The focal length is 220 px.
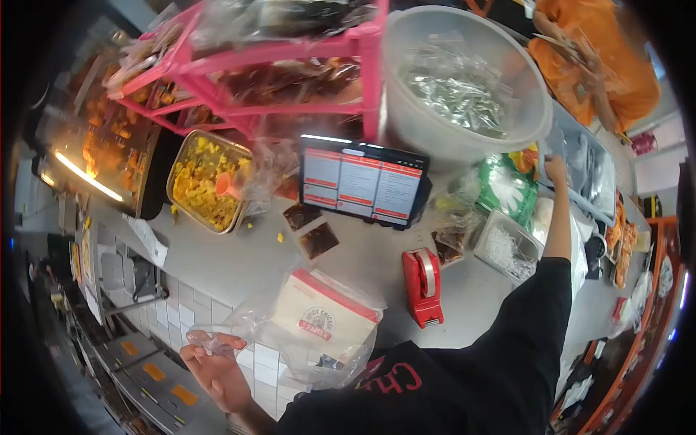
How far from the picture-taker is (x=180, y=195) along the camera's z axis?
18.57 inches

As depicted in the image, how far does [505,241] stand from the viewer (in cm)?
39.1

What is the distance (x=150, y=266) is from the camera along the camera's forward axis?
3.950 feet

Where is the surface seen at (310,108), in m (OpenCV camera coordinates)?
(-0.064, -0.157, 0.304)

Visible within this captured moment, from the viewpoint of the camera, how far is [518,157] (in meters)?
0.389

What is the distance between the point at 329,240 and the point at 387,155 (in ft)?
0.732

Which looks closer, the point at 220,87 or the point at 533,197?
the point at 220,87

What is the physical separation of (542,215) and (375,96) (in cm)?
47.6

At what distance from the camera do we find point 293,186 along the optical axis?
501 millimetres

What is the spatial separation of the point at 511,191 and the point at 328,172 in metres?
0.409

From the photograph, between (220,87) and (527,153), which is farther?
(527,153)

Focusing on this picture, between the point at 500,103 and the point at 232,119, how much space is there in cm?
57.2

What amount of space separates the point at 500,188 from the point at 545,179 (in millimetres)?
130

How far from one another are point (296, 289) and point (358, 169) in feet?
0.823

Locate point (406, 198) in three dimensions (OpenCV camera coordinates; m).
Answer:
(0.105, -0.028, 0.433)

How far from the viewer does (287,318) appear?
14.45 inches

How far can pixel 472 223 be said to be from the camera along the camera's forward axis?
0.424 meters

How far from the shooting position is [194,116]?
502mm

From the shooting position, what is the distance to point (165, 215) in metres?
0.522

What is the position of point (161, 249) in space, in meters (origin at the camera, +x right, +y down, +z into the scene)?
(-0.623, 0.119, 0.514)
